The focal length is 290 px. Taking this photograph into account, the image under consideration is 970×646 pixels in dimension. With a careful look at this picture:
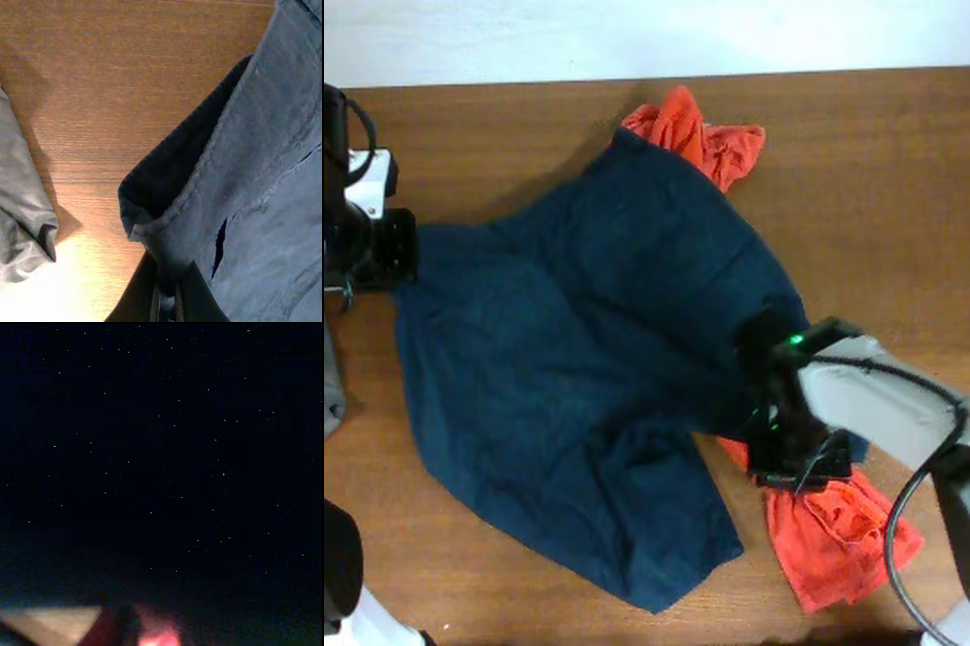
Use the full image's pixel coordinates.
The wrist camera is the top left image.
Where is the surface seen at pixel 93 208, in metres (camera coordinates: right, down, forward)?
(-0.066, 0.047, 0.288)

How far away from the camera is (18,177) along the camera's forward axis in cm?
26.6

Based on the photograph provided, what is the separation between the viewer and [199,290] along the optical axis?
0.07 metres

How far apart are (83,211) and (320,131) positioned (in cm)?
22.9

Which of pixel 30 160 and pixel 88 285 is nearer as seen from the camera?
pixel 30 160

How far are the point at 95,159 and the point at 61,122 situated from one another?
45 millimetres

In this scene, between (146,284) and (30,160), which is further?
(30,160)

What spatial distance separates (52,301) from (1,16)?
0.28m

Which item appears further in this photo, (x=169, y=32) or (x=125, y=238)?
(x=125, y=238)

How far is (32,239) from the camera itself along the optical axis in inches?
10.51

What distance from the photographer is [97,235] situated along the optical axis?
0.29 metres

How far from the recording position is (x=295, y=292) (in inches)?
11.63

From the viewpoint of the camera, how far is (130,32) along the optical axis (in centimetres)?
25.2

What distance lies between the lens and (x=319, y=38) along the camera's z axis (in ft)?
0.78

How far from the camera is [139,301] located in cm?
6.2

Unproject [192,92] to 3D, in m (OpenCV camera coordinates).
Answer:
(0.029, -0.062, 0.263)

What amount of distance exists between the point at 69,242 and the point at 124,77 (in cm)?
17.2

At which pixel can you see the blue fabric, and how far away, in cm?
[304, 170], 25.2 cm
